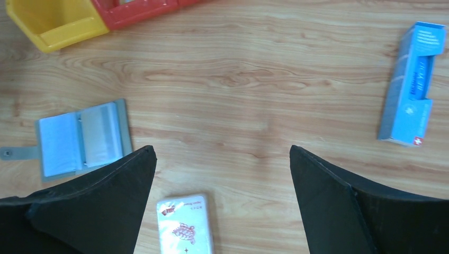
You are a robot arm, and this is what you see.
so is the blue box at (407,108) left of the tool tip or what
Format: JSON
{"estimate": false}
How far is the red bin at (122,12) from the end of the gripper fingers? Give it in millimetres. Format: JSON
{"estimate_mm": 316}
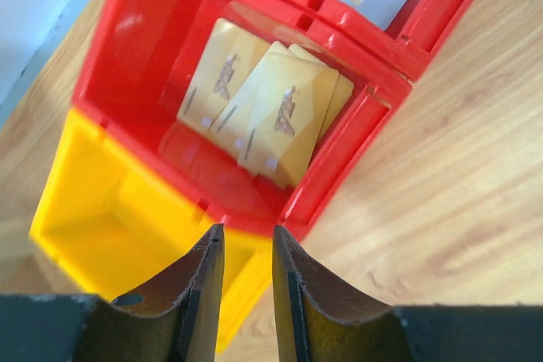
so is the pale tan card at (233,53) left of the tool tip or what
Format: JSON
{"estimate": true}
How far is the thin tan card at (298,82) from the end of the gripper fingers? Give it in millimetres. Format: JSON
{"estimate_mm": 135}
